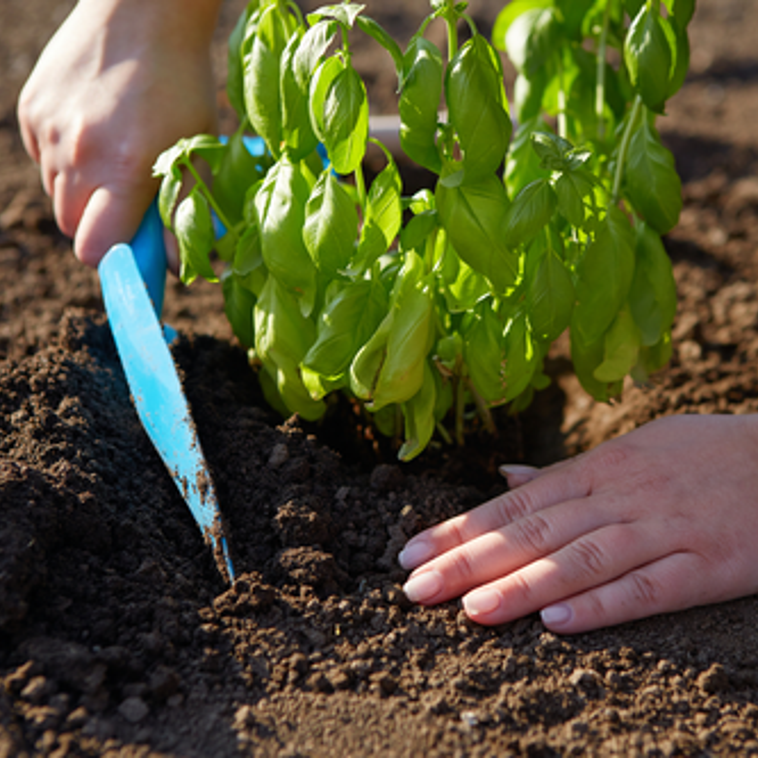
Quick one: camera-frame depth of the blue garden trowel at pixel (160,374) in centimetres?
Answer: Around 48.0 cm
